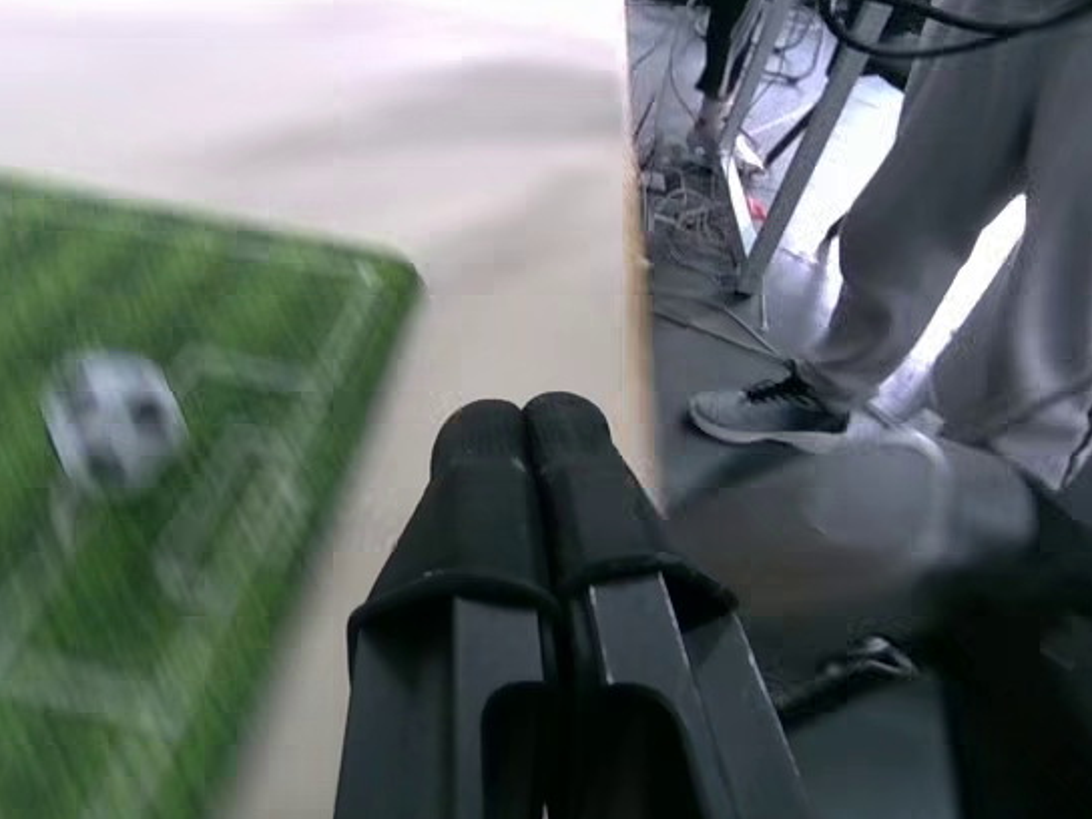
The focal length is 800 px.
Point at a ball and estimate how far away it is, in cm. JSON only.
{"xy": [111, 420], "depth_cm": 15.2}
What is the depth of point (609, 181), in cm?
27.2
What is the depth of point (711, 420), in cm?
122.3
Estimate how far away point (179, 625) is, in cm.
12.2
